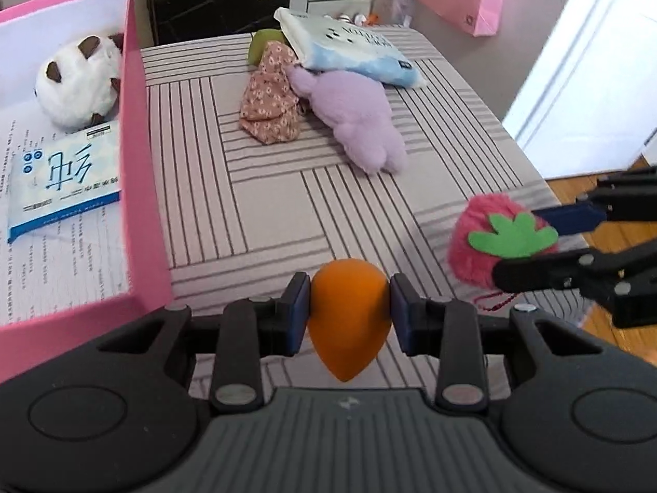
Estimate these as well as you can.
Taking its longest dimension, the purple plush located at (x=351, y=103) measures about 10.3 centimeters.
The panda plush located at (x=78, y=84) has a depth from the camera of 23.8 centimeters.
By my estimate, the orange egg-shaped sponge located at (x=348, y=325) is 13.9 centimeters from the camera.
The distance between the lens and the purple plush located at (x=351, y=103) is 30.5 centimeters.
